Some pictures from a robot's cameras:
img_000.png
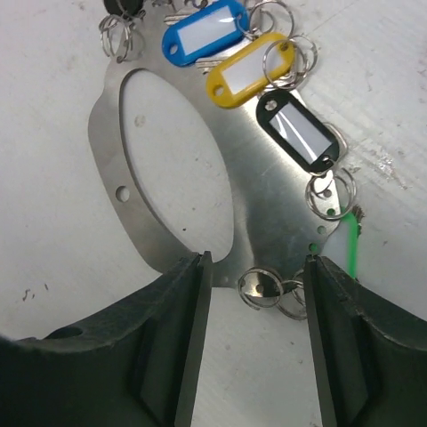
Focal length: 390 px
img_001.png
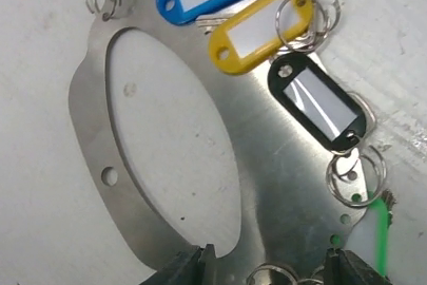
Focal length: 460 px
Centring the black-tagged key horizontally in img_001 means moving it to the left.
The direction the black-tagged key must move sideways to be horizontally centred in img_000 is left.
